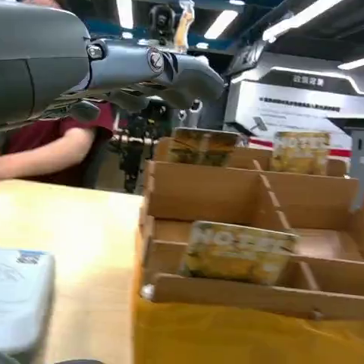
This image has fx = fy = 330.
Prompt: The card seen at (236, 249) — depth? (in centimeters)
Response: 16.7 cm

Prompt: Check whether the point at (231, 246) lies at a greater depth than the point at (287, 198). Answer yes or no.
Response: no

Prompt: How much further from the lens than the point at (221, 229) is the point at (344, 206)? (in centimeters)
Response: 13.9 cm

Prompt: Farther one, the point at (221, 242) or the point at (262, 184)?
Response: the point at (262, 184)

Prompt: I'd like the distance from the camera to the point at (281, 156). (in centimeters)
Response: 30.6 cm

